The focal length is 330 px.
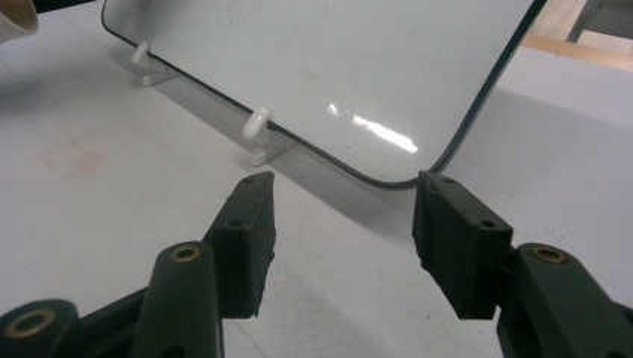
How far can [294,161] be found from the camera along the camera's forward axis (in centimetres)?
22.8

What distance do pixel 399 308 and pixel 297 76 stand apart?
0.146m

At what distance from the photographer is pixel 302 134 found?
0.645ft

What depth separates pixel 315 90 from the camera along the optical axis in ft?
0.650

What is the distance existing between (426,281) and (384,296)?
0.076 feet

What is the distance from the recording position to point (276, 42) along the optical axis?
220 millimetres

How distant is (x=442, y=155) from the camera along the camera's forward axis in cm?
15.8

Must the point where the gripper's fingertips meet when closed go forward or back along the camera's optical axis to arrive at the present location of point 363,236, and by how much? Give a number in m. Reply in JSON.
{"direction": "forward", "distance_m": 0.070}

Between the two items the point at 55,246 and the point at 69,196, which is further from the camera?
the point at 69,196

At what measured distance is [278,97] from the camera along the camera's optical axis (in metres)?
0.211

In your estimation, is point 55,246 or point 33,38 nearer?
point 55,246

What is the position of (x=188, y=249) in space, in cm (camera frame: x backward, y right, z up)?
(-7.2, -2.8, -1.6)

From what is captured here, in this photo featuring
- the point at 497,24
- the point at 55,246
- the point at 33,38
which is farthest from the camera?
the point at 33,38

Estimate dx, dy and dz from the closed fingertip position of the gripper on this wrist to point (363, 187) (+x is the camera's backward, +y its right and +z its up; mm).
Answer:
(-97, 22, 3)

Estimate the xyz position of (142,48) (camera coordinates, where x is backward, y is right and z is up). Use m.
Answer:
(-0.290, -0.156, 0.119)

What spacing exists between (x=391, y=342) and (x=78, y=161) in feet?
0.796

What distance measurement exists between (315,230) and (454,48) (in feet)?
0.397

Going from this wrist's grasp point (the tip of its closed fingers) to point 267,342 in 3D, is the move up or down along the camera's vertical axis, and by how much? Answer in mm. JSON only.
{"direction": "down", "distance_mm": 64}

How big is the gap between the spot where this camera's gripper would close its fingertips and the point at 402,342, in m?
0.076

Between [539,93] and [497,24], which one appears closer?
[497,24]

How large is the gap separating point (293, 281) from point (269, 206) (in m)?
0.081

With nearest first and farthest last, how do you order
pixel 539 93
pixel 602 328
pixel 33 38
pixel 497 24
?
1. pixel 602 328
2. pixel 497 24
3. pixel 539 93
4. pixel 33 38

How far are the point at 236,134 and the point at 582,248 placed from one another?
0.232 meters

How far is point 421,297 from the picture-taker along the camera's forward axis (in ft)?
0.514

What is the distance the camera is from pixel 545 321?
0.055 m

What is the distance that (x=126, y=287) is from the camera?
16.5 cm

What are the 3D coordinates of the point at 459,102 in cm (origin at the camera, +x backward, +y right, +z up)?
(-15.8, 7.0, 3.8)
